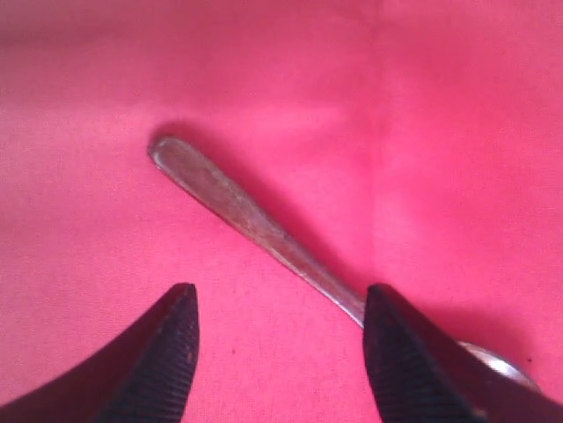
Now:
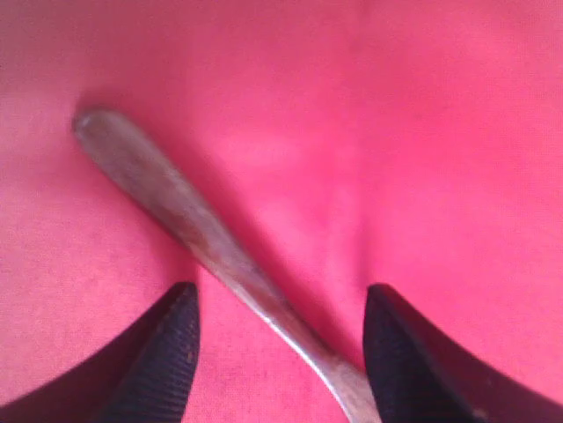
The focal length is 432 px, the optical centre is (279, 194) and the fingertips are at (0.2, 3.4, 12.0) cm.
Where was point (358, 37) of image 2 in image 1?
[376, 24]
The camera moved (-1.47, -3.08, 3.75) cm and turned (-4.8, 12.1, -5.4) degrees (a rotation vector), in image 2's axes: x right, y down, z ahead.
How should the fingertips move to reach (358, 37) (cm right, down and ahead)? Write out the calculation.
Match in image 1: (376, 24)
Lens distortion: small
Corrected for the turn = (376, 24) rotated by (4.8, -12.1, 5.4) degrees = (302, -8)
Disparity in x = 302 - 358 = -56 px
Pixels from centre = 302 - 279 = 23 px
Depth = (focal length × move right - pixels from centre × move ahead) / disparity = (432 × (-1.47) - 23 × 3.75) / (-56) = (-635.04 - 86.25) / (-56) = -721.29 / (-56) = 12.9 cm
Right of the camera = (x - centre x) × depth / focal length = (358 - 279) × 12.9 / 432 = 2.4 cm
Down from the camera = (y - centre y) × depth / focal length = (37 - 194) × 12.9 / 432 = -4.7 cm
From the fingertips = (right, down, depth) - fingertips = (2.4, -4.7, 12.9) - (0.2, 3.4, 12.0) = (2.2, -8.1, 0.9) cm
If I closed now, would that point be between the fingertips? no
